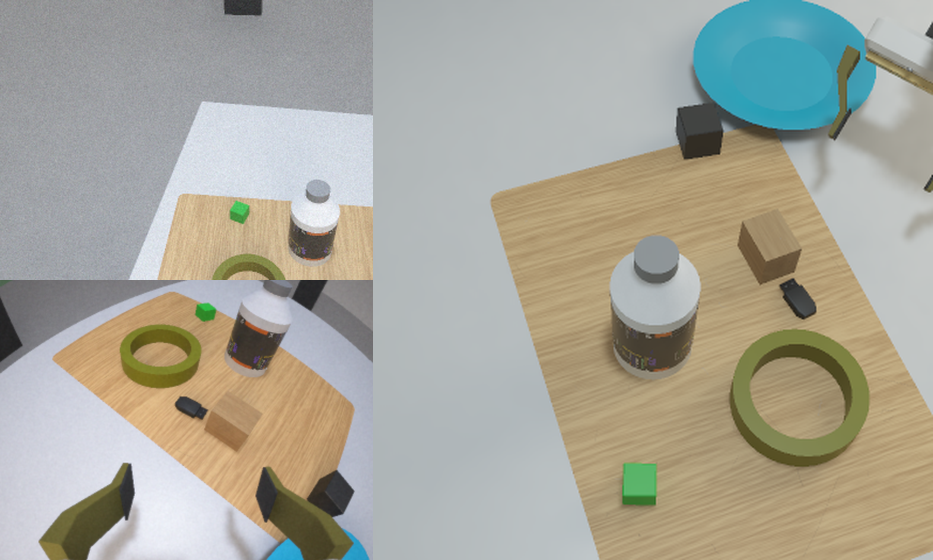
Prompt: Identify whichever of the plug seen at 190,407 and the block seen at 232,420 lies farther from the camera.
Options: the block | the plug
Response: the plug

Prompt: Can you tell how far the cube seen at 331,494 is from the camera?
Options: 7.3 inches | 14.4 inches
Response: 7.3 inches

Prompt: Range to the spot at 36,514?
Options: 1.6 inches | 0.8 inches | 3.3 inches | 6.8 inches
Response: 6.8 inches

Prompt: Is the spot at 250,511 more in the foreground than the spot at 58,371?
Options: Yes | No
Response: Yes

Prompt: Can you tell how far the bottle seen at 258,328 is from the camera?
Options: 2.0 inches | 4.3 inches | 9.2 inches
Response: 9.2 inches

